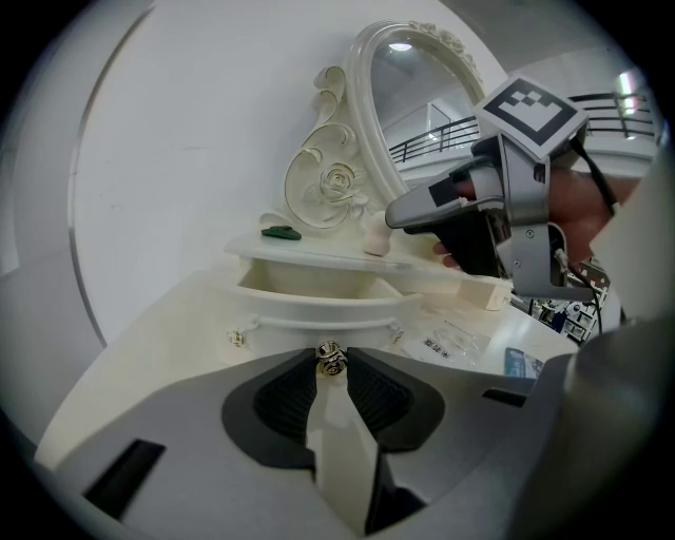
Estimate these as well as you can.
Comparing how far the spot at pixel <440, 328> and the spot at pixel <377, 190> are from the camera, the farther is the spot at pixel <377, 190>.
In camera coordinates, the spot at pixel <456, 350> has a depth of 17.2 cm.
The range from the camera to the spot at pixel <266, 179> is 25.7 cm.
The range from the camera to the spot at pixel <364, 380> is 8.4 cm.
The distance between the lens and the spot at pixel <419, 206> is 12.0 cm.
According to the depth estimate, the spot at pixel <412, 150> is 352.6 cm from the camera.
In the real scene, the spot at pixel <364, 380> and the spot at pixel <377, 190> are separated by 28.7 cm, point to point.
